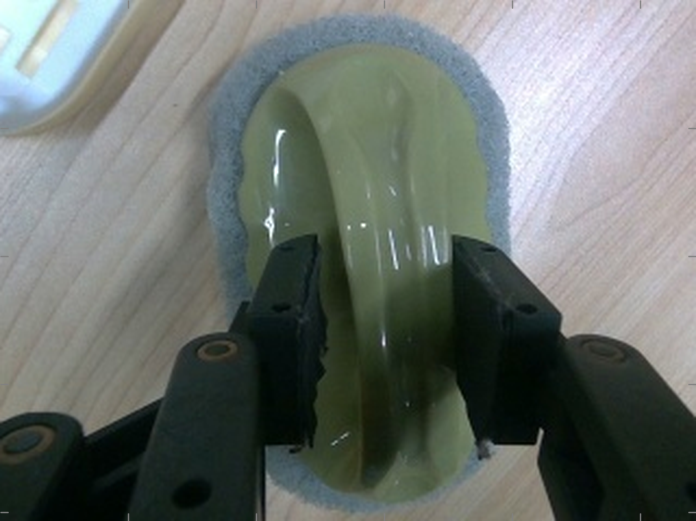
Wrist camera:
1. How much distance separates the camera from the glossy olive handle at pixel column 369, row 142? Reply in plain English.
The z-distance from the camera to the glossy olive handle at pixel column 369, row 142 is 8.6 cm.
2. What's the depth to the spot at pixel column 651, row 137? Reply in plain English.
The distance between the lens and the spot at pixel column 651, row 137 is 14.9 cm.
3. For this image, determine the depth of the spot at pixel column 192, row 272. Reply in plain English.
Along the camera's viewing axis, the spot at pixel column 192, row 272 is 14.2 cm out.
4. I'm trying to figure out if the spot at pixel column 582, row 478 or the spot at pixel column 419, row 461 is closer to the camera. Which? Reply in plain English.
Comparing how far the spot at pixel column 582, row 478 and the spot at pixel column 419, row 461 are from the camera, the nearer is the spot at pixel column 582, row 478.
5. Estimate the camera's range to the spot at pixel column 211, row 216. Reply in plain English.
From the lens, the spot at pixel column 211, row 216 is about 11.4 cm away.
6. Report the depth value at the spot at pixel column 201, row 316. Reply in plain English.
The spot at pixel column 201, row 316 lies at roughly 14.5 cm from the camera.
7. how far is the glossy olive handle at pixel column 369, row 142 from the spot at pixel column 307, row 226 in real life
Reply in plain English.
The direct distance between the spot at pixel column 307, row 226 and the glossy olive handle at pixel column 369, row 142 works out to 2.2 cm.
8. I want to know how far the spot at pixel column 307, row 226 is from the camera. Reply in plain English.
Relative to the camera, the spot at pixel column 307, row 226 sits at a depth of 9.8 cm.
